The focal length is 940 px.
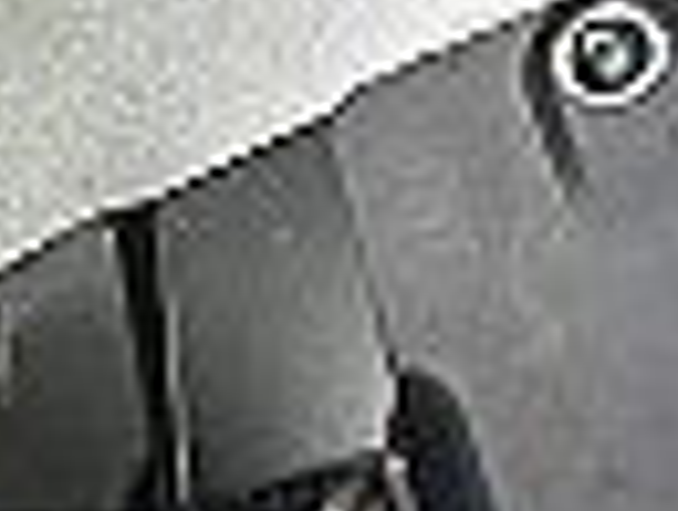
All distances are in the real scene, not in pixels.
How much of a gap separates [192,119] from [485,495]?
0.59 metres

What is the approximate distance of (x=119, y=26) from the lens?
1039mm

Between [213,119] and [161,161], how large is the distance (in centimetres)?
7.9

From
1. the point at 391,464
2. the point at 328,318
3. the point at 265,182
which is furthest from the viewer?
the point at 265,182

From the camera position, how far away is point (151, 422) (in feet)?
2.16

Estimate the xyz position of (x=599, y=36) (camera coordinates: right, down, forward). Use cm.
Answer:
(13.5, -11.5, 50.6)

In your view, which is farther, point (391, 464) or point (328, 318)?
point (328, 318)

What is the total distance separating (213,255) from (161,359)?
3.37 inches

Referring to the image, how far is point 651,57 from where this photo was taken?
505 millimetres

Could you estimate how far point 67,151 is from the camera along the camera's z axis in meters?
1.07

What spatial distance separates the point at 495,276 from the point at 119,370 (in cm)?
28.8

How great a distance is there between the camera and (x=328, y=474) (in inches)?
23.60

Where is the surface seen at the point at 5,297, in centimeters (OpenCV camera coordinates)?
(-26.9, 3.4, 74.0)

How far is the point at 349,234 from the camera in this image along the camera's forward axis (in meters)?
0.63

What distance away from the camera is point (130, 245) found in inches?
27.77

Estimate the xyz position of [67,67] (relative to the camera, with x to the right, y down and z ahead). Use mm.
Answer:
(-318, -221, 1075)

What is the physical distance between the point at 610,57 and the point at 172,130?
1.926ft

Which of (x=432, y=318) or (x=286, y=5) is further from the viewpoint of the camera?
(x=286, y=5)

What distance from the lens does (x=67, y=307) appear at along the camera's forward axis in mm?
705

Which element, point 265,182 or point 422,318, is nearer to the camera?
point 422,318

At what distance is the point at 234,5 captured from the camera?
967mm

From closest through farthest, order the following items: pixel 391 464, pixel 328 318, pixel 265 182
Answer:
pixel 391 464 < pixel 328 318 < pixel 265 182
